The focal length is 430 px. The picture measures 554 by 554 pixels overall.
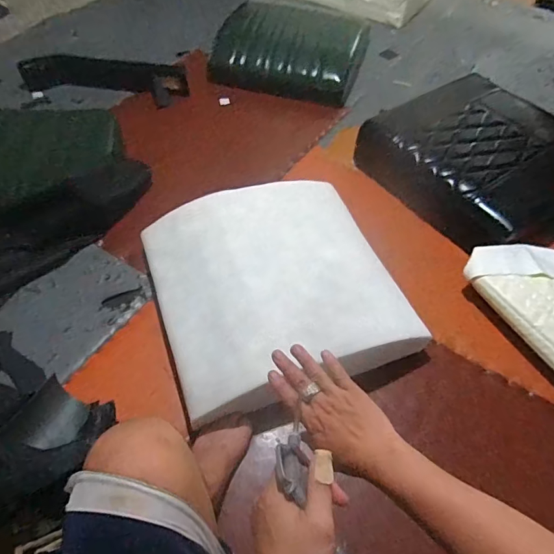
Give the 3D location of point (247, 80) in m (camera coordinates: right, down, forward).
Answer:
(-0.106, -0.695, 1.582)

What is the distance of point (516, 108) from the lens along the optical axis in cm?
128.2

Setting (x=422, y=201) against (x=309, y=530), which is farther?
(x=422, y=201)

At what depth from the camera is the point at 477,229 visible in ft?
3.560

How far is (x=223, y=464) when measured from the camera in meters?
0.720

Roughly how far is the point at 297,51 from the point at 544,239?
1.006 metres

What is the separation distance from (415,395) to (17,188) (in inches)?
42.83

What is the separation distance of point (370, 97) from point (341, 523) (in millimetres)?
1370

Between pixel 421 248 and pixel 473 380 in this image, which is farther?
pixel 421 248

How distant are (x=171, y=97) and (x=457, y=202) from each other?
1051 mm

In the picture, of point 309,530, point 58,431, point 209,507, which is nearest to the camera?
point 309,530

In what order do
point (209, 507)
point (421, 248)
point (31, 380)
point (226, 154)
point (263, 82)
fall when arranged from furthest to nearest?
point (263, 82) → point (226, 154) → point (421, 248) → point (31, 380) → point (209, 507)

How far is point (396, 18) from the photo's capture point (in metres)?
1.854

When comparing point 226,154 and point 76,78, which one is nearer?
point 226,154

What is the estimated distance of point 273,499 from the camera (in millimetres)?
379

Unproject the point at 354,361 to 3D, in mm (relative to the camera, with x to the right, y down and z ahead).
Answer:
(149, 162, 813)

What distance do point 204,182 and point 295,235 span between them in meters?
0.472

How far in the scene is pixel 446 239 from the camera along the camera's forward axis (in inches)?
43.57

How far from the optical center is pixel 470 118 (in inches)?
47.93

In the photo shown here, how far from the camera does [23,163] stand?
1155 mm

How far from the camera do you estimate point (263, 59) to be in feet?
5.025

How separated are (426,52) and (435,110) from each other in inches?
27.45

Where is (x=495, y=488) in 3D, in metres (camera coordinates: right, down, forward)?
(0.427, 0.414, 0.813)
